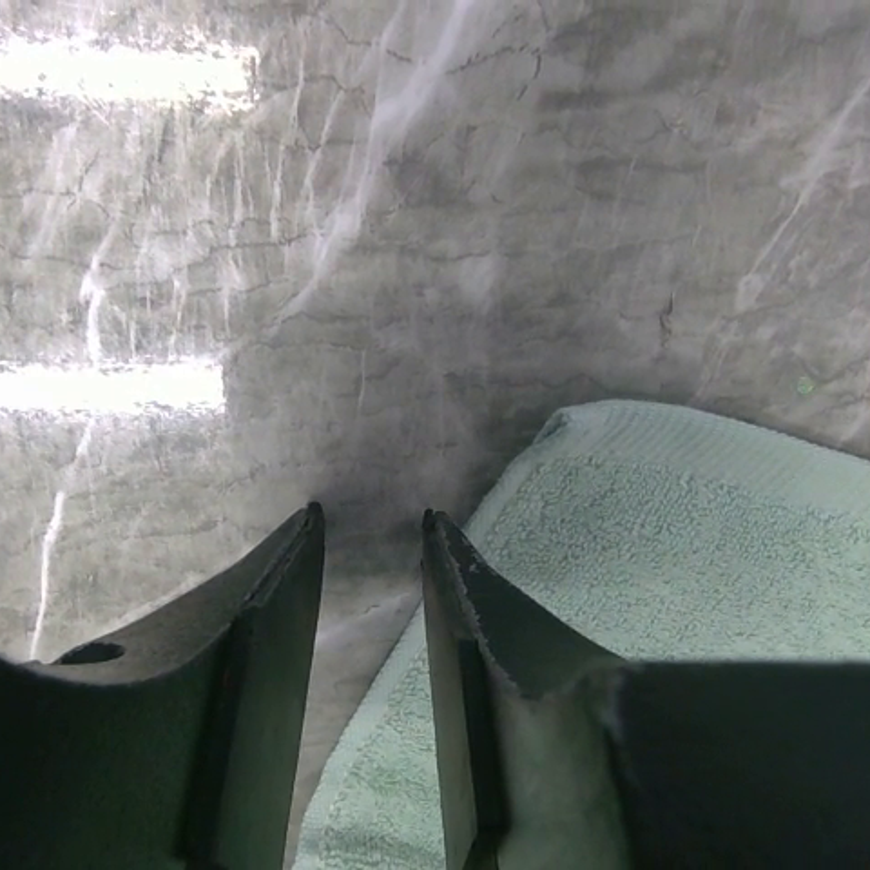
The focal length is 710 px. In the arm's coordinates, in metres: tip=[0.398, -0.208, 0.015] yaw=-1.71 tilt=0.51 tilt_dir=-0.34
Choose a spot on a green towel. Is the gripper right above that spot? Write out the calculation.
Green towel: pixel (684, 533)
Going straight down, the gripper lands at: (368, 515)
Error right in the image ≈ 0.070 m
Error up in the image ≈ -0.006 m
Image right, in the arm's axes = (cos(yaw), sin(yaw)) = (cos(-1.71), sin(-1.71)) = (-0.139, -0.990)
Image up, in the arm's axes = (-sin(yaw), cos(yaw)) = (0.990, -0.139)
Move = error right * image right + error up * image up = 0.070 * (-0.139, -0.990) + (-0.006) * (0.990, -0.139) = (-0.016, -0.068) m
Goal = tip + move = (0.398, -0.208) + (-0.016, -0.068) = (0.382, -0.276) m
Length of the move = sqrt((-0.016)^2 + (-0.068)^2) = 0.070 m
Lined up (within 0.02 m)? 0.070 >= 0.02, so no
